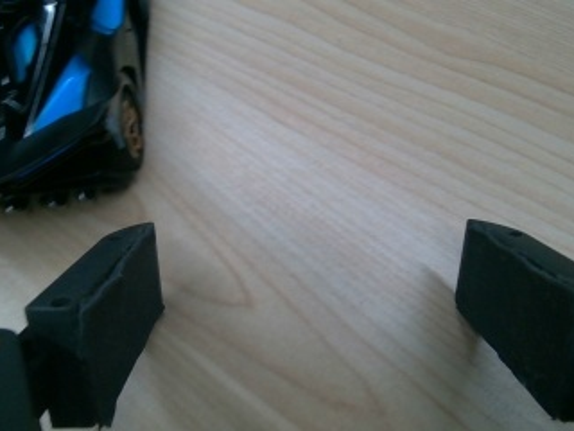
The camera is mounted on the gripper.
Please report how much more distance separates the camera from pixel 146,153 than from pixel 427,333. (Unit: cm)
Approx. 2.5 cm
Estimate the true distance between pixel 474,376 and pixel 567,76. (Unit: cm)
Approx. 12.1 cm
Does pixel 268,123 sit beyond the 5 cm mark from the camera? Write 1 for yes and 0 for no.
1
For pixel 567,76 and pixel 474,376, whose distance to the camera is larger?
Pixel 567,76
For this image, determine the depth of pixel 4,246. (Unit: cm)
Approx. 10.8 cm
